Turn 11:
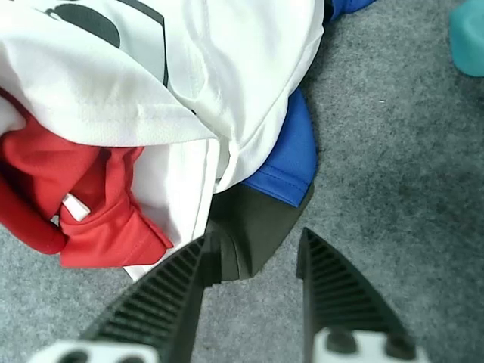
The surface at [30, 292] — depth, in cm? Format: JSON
{"answer_cm": 27.7}
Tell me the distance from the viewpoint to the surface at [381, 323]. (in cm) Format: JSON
{"answer_cm": 8.3}
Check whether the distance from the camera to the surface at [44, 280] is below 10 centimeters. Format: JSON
{"answer": false}
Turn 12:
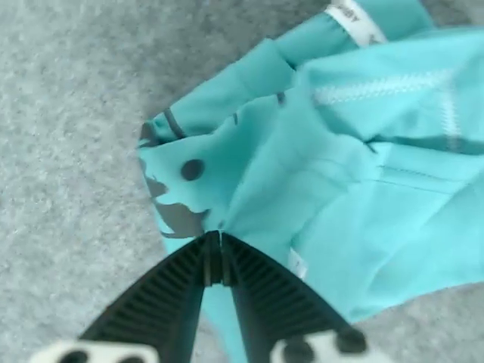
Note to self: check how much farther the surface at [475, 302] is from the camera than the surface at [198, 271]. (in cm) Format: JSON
{"answer_cm": 8.8}
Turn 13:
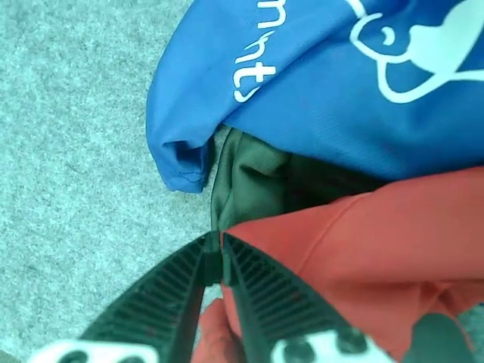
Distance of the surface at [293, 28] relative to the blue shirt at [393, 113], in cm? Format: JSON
{"answer_cm": 5.3}
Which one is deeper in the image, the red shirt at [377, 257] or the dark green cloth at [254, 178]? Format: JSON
{"answer": "dark green cloth"}
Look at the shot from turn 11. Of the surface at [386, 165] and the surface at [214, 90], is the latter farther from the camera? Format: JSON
{"answer": false}
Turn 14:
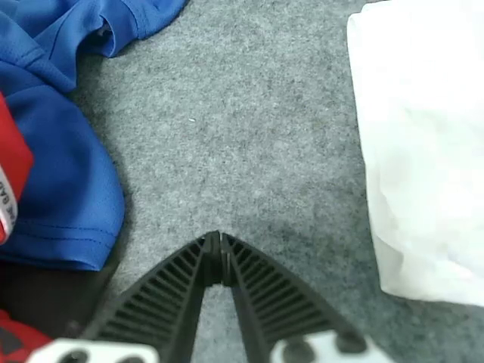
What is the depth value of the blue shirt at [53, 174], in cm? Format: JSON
{"answer_cm": 16.3}
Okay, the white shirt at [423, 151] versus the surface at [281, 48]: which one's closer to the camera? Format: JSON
{"answer": "white shirt at [423, 151]"}
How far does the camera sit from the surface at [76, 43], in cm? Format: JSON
{"answer_cm": 18.9}
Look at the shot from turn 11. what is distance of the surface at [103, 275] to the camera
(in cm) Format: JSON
{"answer_cm": 26.6}
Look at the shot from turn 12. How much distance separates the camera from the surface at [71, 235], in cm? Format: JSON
{"answer_cm": 19.9}
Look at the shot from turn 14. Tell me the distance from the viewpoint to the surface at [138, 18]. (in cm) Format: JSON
{"answer_cm": 20.4}
